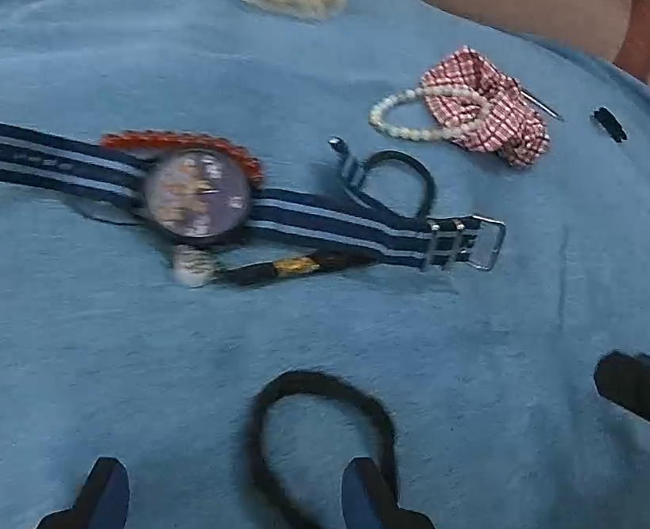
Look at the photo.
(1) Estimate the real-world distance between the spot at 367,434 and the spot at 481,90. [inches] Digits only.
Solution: 8.6
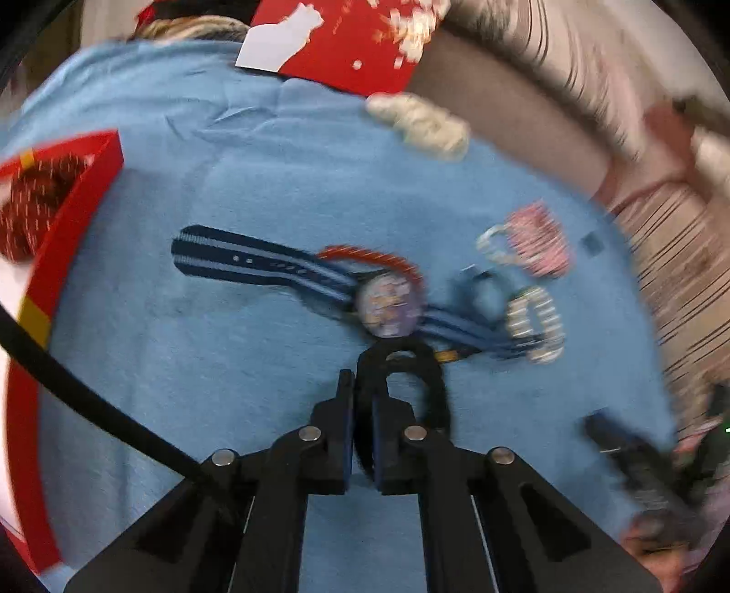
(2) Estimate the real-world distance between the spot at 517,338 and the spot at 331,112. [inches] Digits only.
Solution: 10.7
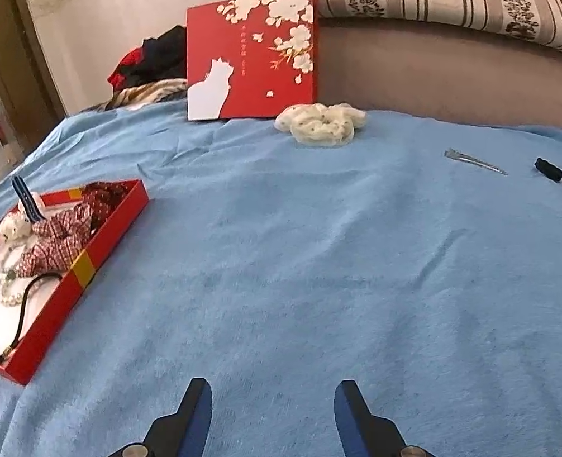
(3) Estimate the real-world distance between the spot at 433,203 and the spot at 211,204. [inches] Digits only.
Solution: 9.0
